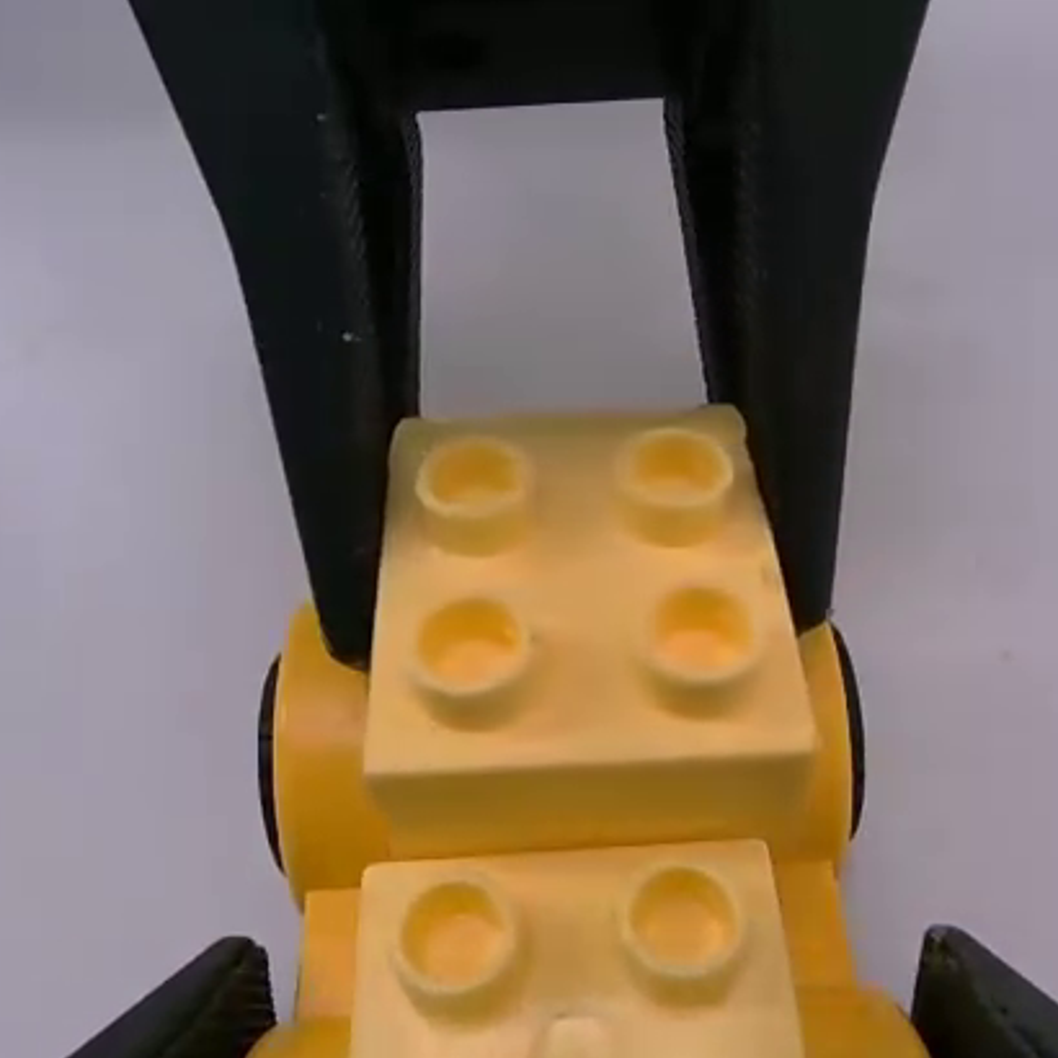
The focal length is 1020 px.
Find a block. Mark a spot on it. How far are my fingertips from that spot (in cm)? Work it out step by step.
Where the fingertips would meet: pixel (588, 992), depth ≈ 9.5 cm
Block: pixel (574, 1036), depth ≈ 7.1 cm
Forward = object depth − fingertip depth = 7.1 − 9.5 = -2.4 cm
Right of the fingertips ≈ -0.1 cm
Down from the fingertips ≈ -0.6 cm
Straight-line distance = √(forward² + right² + down²) = √((-2.4)² + (-0.1)² + (-0.6)²) = 2.5 cm
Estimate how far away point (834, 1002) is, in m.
0.08
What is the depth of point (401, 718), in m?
0.08
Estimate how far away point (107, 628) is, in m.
0.14
